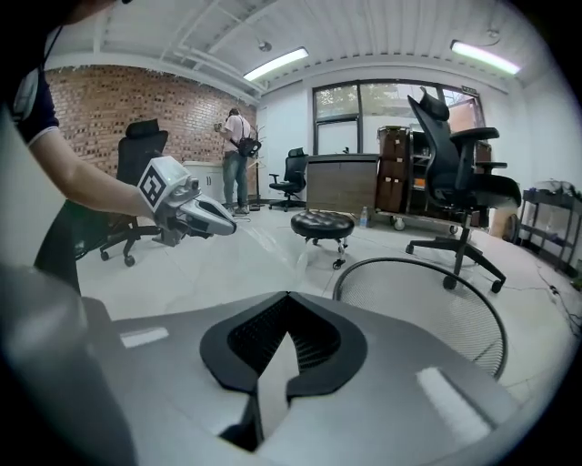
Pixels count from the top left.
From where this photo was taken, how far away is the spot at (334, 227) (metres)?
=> 0.58
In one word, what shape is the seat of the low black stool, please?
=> Round
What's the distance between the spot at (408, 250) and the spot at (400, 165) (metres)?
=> 0.87
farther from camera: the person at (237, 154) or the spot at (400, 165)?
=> person at (237, 154)
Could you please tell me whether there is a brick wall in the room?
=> Yes, there is a brick wall in the room.
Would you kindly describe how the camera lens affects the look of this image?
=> The image has a wide, fisheye-like distortion with dark, curved corners.
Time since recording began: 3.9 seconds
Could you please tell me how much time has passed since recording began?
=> 3.9 seconds
